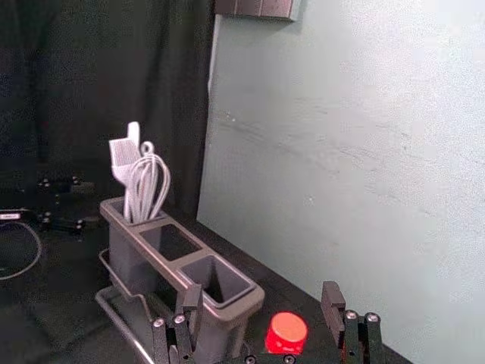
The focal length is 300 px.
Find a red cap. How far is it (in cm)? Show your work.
Location: (286, 328)
Opposite edges: (267, 330), (307, 338)
Span in pixels = sqrt((307 - 267)^2 + (338 - 330)^2) = 41 px
True span: about 3.1 cm
Depth = focal length * true span / span in pixels = 300 * 3.1 / 41 = 22.7 cm
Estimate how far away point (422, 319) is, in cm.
70.0
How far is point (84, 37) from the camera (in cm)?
75.0
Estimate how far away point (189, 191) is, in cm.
107.4
